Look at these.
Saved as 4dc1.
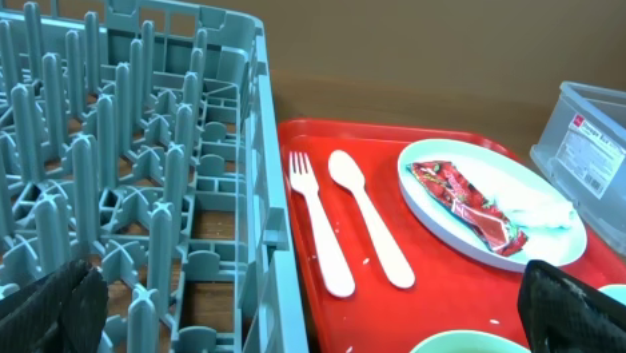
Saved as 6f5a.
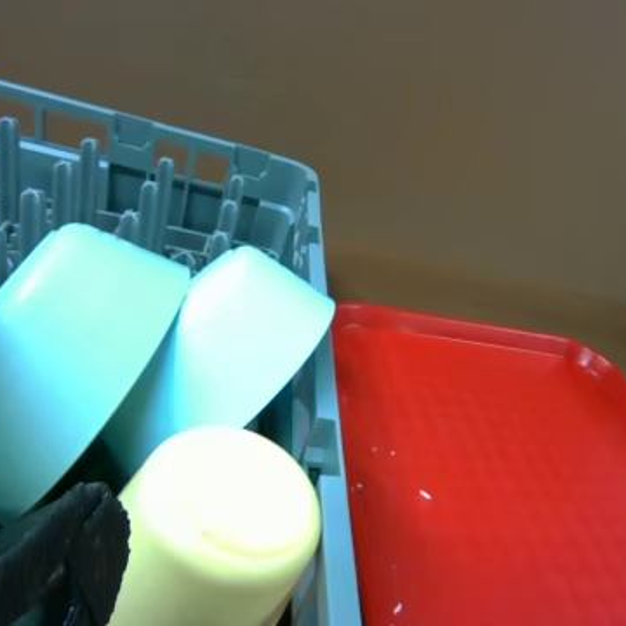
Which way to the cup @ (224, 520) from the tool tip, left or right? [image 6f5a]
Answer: left
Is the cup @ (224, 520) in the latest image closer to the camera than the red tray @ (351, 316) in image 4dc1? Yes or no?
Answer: Yes.
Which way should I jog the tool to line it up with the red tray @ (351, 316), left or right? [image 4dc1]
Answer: right
